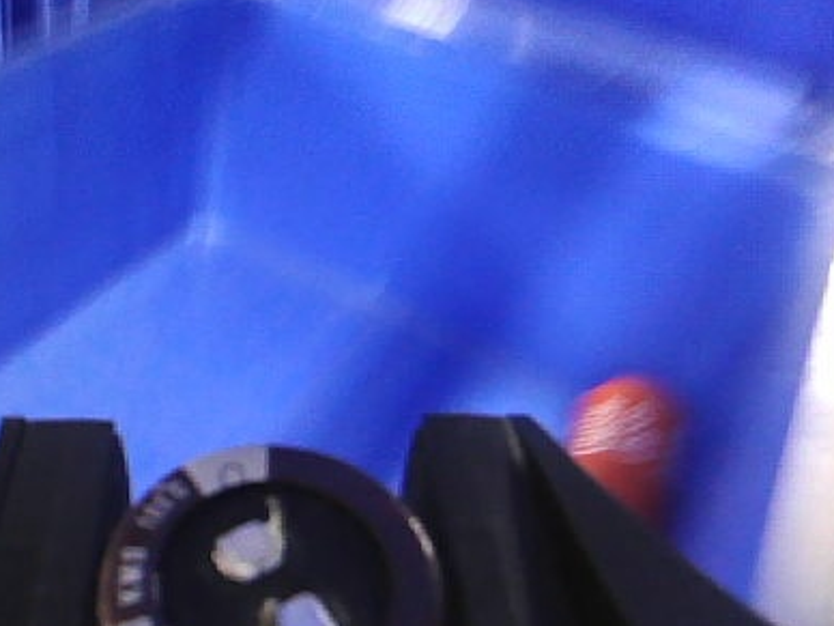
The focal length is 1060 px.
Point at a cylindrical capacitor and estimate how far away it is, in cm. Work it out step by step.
Pixel: (271, 590)
Edges: (99, 601), (441, 601)
Span in the image = 441 - 99 = 342 px
Real span ≈ 2.7 cm
Distance = focal length · real span / span in the image = 1060 · 2.7 / 342 = 8.4 cm
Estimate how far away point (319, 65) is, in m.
0.50
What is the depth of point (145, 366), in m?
0.48
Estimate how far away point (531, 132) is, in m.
0.46
